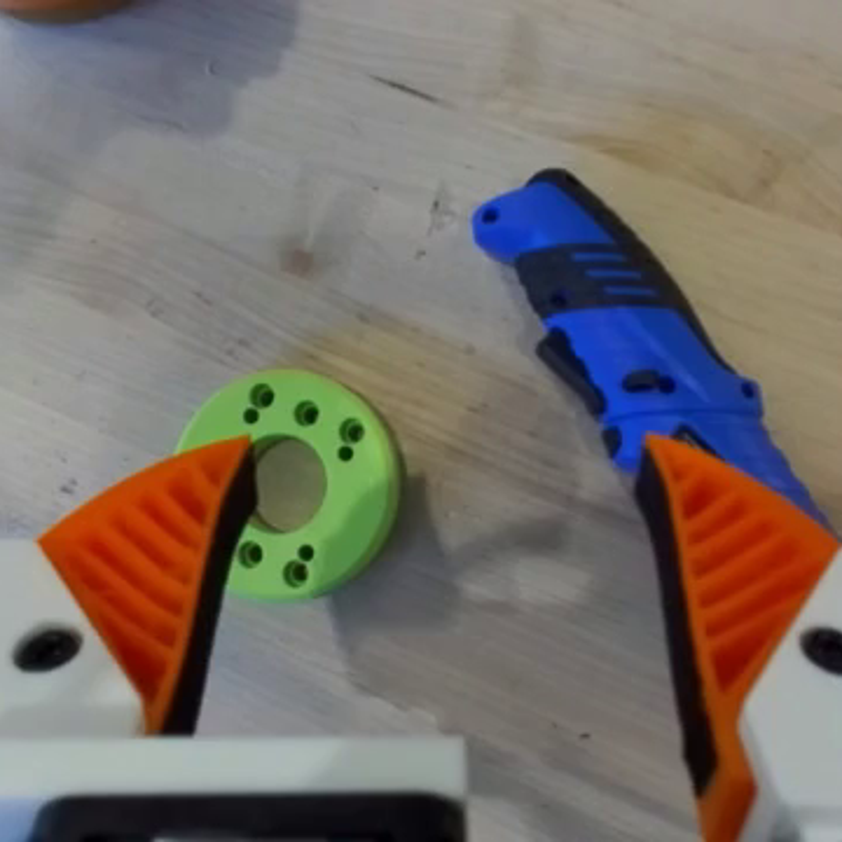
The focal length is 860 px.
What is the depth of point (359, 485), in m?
0.319
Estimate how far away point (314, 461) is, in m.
0.334
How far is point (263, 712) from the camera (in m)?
0.332
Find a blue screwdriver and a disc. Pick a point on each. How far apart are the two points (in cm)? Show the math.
Blue screwdriver: at (630, 335), depth ~ 28.8 cm
Disc: at (291, 487), depth ~ 33.5 cm
Difference in the image plane ~ 13.3 cm
Depth difference = 33.5 - 28.8 = 4.7 cm
Straight-line distance = sqrt(difference in the image plane**2 + depth difference**2) = sqrt(13.3**2 + 4.7**2) = 14.1 cm
